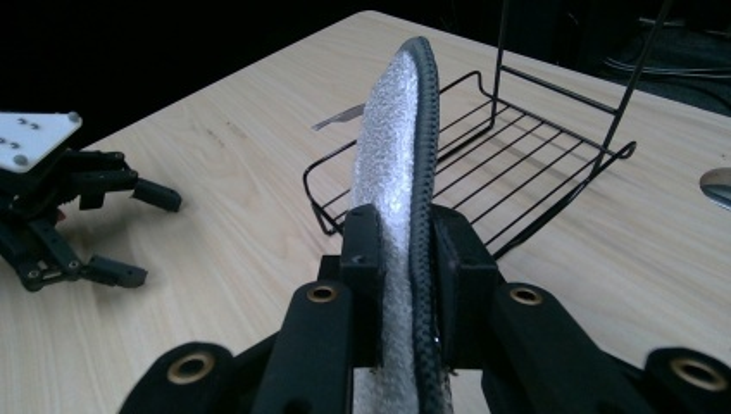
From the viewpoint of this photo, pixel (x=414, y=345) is 0.08 m away.
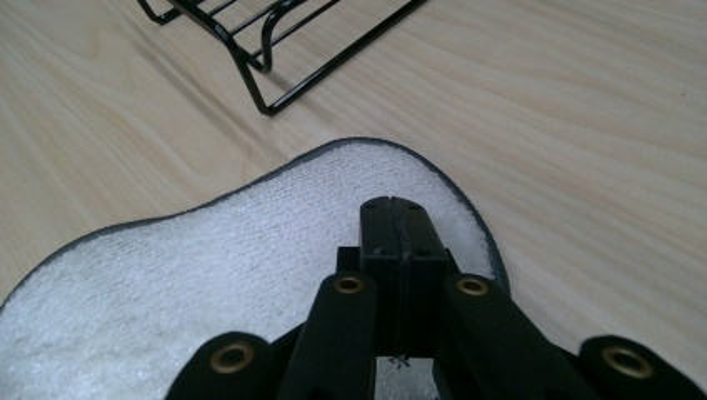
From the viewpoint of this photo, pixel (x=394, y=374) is 0.09 m away.
